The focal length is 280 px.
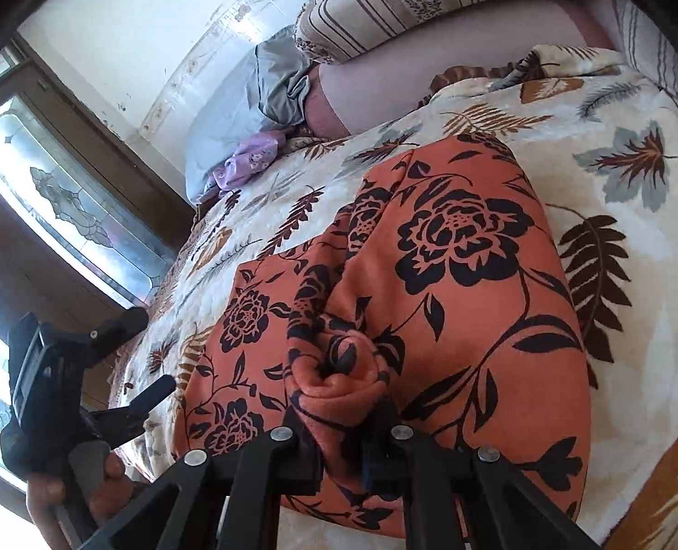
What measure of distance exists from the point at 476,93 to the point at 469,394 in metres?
0.521

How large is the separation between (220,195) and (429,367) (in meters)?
0.835

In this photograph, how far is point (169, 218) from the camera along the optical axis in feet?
3.711

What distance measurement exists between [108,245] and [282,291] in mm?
1093

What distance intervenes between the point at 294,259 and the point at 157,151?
1299 millimetres

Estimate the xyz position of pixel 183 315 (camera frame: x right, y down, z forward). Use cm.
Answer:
(-28.6, 6.8, 46.0)

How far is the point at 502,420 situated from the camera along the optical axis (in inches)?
3.31

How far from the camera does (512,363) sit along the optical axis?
0.310ft

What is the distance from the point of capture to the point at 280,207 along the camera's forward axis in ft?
1.575

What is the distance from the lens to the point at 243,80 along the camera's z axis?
67.6 cm

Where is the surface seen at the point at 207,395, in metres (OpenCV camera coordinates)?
(-0.125, 0.112, 0.229)

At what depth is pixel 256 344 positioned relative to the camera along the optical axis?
239 mm

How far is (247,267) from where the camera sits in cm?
33.9

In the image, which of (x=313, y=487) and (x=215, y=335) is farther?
(x=215, y=335)

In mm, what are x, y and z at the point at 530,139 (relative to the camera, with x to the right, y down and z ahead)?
(218, -163, 242)

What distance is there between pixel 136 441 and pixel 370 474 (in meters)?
0.441

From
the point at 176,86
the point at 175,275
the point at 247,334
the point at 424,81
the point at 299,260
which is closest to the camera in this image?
the point at 247,334

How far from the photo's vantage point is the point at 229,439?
183 millimetres

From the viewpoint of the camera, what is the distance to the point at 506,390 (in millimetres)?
90

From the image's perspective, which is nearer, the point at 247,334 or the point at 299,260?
the point at 247,334

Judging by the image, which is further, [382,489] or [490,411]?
[490,411]

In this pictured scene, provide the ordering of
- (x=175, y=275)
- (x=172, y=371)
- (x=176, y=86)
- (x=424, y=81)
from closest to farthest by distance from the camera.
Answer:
(x=172, y=371) < (x=424, y=81) < (x=175, y=275) < (x=176, y=86)

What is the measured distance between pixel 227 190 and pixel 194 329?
0.455m
